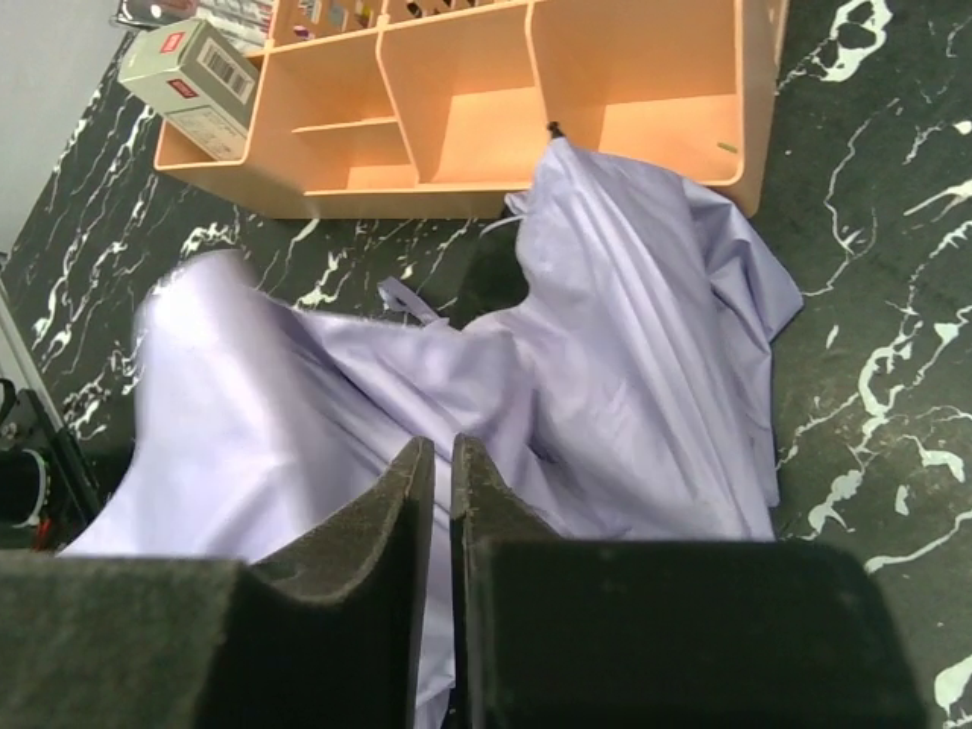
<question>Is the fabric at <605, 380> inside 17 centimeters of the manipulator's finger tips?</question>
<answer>yes</answer>
